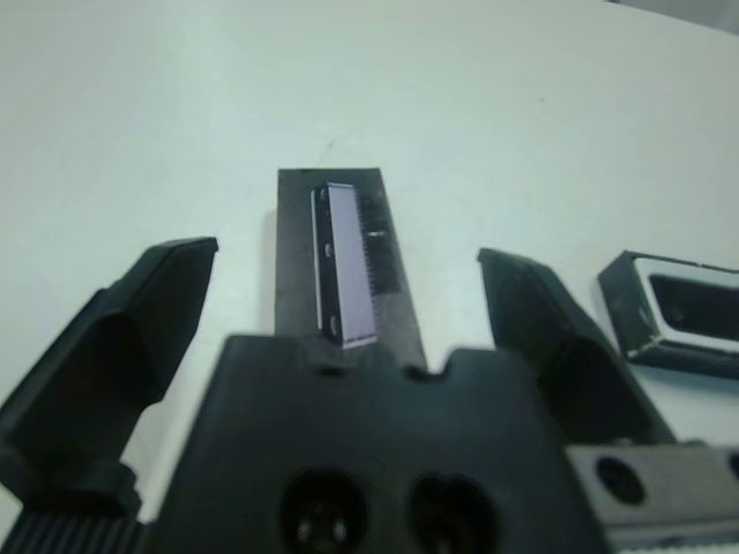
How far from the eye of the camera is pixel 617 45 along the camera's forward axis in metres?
0.36

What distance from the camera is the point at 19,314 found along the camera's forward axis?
6.20 inches

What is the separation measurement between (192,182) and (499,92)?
25.6 cm

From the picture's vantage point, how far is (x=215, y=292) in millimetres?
169

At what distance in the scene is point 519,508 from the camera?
0.129ft

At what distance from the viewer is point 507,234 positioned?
19.6 cm

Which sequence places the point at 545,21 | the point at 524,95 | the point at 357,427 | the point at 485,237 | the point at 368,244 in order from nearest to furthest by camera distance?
1. the point at 357,427
2. the point at 368,244
3. the point at 485,237
4. the point at 524,95
5. the point at 545,21

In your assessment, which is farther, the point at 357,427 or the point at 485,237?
the point at 485,237

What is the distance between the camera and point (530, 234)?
19.7cm

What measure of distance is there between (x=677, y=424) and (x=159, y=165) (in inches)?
12.00

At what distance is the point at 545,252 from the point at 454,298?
0.06 meters

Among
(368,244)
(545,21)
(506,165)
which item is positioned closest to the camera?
(368,244)

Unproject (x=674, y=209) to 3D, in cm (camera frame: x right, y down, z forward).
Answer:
(21.5, -4.6, 22.2)

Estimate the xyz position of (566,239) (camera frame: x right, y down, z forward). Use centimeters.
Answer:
(12.4, -2.3, 19.7)

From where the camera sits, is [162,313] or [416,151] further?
[416,151]

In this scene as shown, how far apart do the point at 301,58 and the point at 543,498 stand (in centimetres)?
34.9

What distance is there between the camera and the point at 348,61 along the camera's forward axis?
11.87 inches

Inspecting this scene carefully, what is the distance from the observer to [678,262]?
0.16 metres

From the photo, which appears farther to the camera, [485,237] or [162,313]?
[485,237]

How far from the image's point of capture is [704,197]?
0.23 metres

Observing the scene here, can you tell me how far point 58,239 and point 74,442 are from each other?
0.17 m

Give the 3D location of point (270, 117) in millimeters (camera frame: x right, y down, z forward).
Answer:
(-60, -119, 251)

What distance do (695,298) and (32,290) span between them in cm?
31.5
